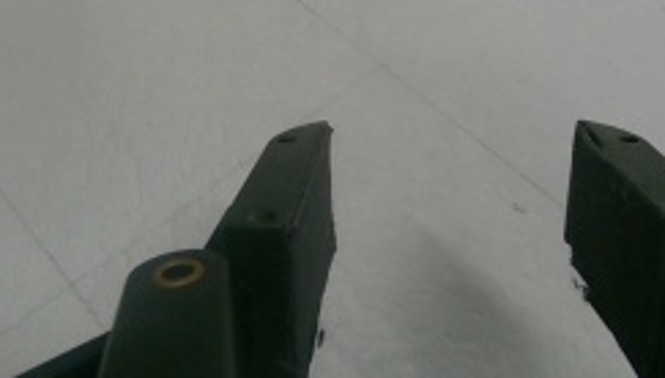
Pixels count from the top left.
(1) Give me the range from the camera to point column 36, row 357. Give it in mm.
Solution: Roughly 126 mm.
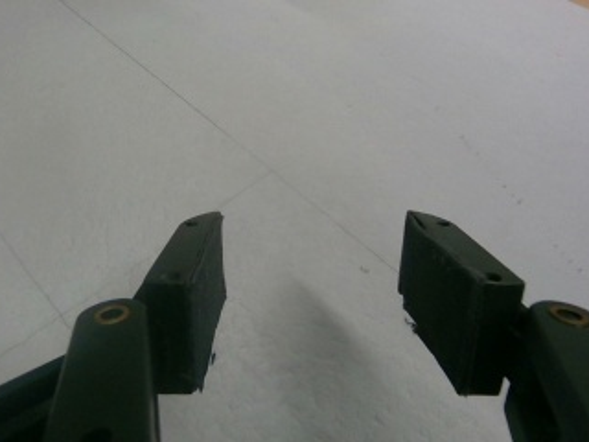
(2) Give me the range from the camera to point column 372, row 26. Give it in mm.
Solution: Roughly 247 mm.
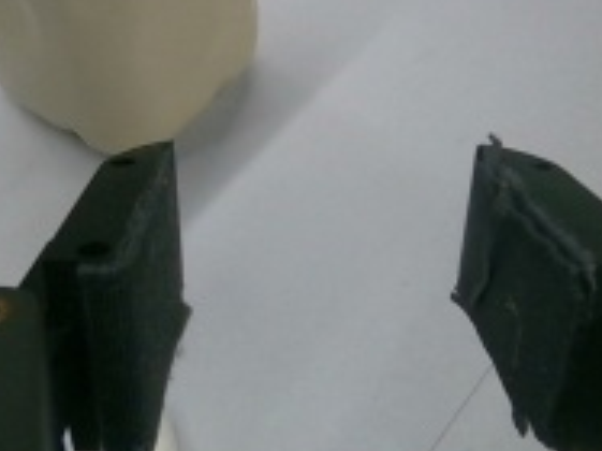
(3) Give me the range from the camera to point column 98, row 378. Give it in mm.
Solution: Roughly 87 mm.
